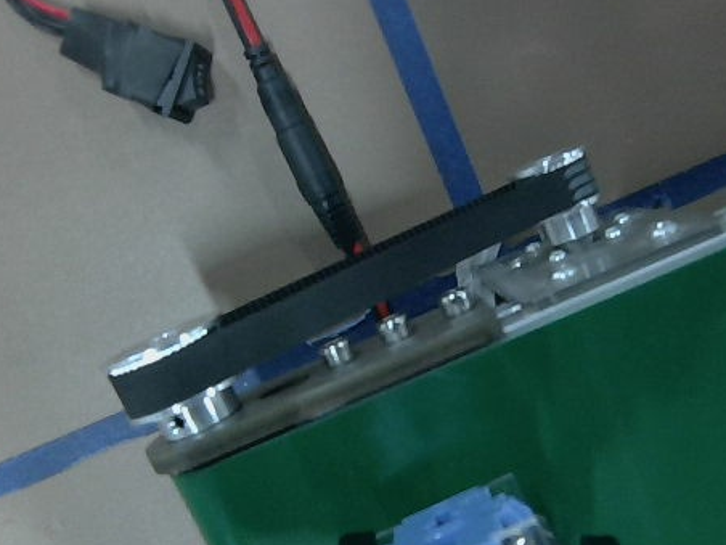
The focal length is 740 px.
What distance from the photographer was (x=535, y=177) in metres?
0.181

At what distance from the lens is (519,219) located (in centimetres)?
17.8

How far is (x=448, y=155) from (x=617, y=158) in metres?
0.052

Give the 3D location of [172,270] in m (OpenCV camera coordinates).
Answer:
(-0.056, 0.000, 0.224)

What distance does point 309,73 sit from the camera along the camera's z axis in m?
0.218

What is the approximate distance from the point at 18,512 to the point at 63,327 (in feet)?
0.198

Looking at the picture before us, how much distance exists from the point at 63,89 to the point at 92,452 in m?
0.107

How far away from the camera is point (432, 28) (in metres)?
0.217

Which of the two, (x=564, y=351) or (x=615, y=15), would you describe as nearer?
(x=564, y=351)

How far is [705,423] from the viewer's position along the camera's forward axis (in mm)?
162

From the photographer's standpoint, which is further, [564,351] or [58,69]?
[58,69]

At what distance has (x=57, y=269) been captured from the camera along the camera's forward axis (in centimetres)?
22.3

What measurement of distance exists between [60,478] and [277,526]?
103mm

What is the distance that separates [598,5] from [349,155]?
8.5 centimetres

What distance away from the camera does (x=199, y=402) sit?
159mm

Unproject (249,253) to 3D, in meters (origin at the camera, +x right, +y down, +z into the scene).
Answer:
(-0.033, -0.006, 0.224)

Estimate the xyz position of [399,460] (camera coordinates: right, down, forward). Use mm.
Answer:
(8, 41, 160)

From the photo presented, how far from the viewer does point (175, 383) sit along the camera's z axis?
0.512 ft

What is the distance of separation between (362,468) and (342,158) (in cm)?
9.8

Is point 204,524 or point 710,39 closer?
point 204,524

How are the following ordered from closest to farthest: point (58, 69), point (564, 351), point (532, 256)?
1. point (564, 351)
2. point (532, 256)
3. point (58, 69)

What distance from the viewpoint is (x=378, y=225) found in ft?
0.733

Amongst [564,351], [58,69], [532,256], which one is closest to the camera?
[564,351]
